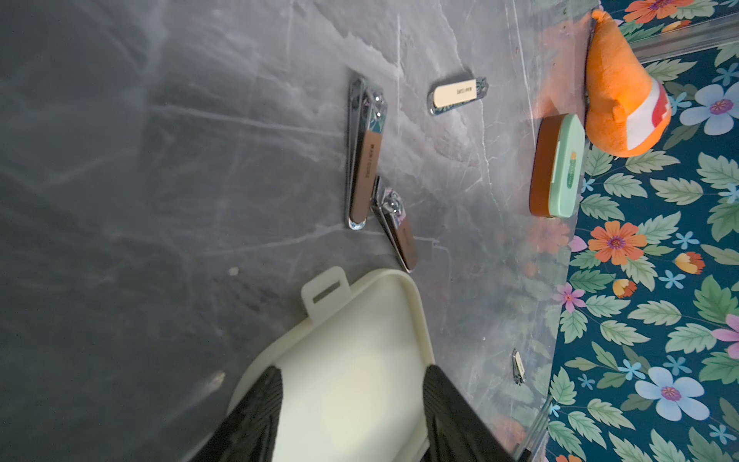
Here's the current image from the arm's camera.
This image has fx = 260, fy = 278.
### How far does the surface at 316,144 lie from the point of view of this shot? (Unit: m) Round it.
0.10 metres

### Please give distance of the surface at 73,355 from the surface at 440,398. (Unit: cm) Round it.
10 centimetres

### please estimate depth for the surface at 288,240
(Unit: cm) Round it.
10 centimetres

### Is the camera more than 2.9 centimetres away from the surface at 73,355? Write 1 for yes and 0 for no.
1

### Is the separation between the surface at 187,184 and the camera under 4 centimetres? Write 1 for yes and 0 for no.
0

